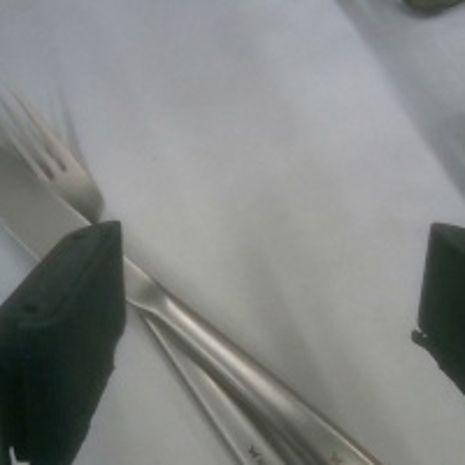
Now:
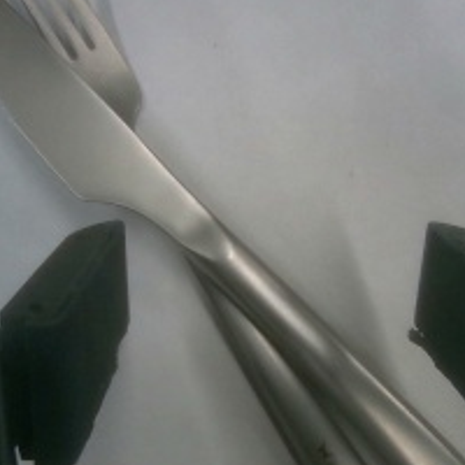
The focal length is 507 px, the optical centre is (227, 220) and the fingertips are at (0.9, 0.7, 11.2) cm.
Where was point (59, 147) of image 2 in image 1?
[40, 242]
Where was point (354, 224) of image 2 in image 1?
[267, 277]
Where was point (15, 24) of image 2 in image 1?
[5, 159]
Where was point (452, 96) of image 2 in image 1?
[332, 175]
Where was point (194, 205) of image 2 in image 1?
[141, 274]
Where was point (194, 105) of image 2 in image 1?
[141, 203]
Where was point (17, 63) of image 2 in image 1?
[8, 187]
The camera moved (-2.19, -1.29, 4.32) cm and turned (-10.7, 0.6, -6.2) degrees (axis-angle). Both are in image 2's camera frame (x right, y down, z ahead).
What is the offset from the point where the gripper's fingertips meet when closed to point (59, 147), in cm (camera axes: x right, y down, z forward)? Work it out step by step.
In image 1: (40, 242)
Lens distortion: small
Corrected for the turn = (40, 242) rotated by (10.7, -0.6, 6.2) degrees = (35, 126)
Parallax in x = 35 − 59 = -24 px
Pixels from centre = 35 − 227 = -192 px
Depth = (focal length × move right − pixels from centre × move ahead) ÷ parallax = (507 × (-2.19) − (-192) × 4.32) ÷ (-24) = (-1110.33 − (-829.44)) ÷ (-24) = -280.89 ÷ (-24) = 11.7 cm
Right of the camera = (x − centre x) × depth ÷ focal length = (59 − 227) × 11.7 ÷ 507 = -3.9 cm
Down from the camera = (y − centre y) × depth ÷ focal length = (147 − 220) × 11.7 ÷ 507 = -1.7 cm
From the fingertips = (right, down, depth) − fingertips = (-3.9, -1.7, 11.7) − (0.9, 0.7, 11.2) = (-4.8, -2.4, 0.5) cm
Between the fingers? no
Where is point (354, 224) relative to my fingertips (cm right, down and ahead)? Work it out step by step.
In image 1: (267, 277)
Lens distortion: small
Corrected for the turn = (267, 277) rotated by (10.7, -0.6, 6.2) degrees = (260, 186)
Parallax in x = 260 − 354 = -94 px
Pixels from centre = 260 − 227 = 33 px
Depth = (focal length × move right − pixels from centre × move ahead) ÷ parallax = (507 × (-2.19) − 33 × 4.32) ÷ (-94) = (-1110.33 − 142.56) ÷ (-94) = -1252.89 ÷ (-94) = 13.3 cm
Right of the camera = (x − centre x) × depth ÷ focal length = (354 − 227) × 13.3 ÷ 507 = 3.3 cm
Down from the camera = (y − centre y) × depth ÷ focal length = (224 − 220) × 13.3 ÷ 507 = 0.1 cm
From the fingertips = (right, down, depth) − fingertips = (3.3, 0.1, 13.3) − (0.9, 0.7, 11.2) = (2.4, -0.6, 2.1) cm
Between the fingers? no
